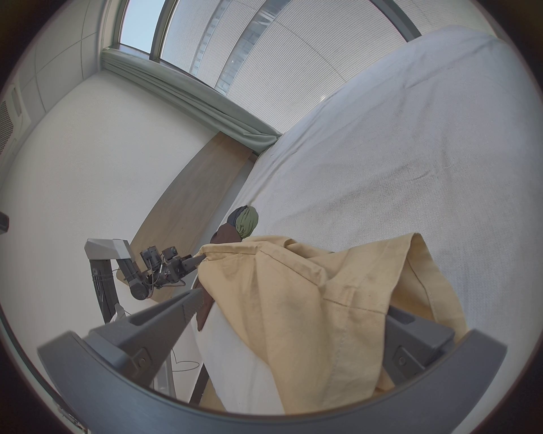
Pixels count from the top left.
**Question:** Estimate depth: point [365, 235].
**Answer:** 17.0 centimeters.

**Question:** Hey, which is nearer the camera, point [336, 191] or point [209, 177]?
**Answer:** Point [336, 191].

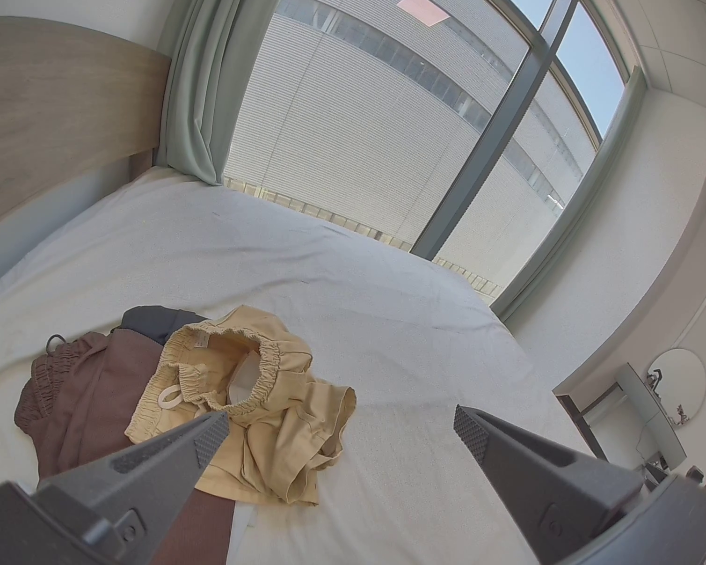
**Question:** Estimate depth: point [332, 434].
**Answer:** 29.2 centimeters.

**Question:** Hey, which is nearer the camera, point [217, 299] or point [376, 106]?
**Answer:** Point [217, 299].

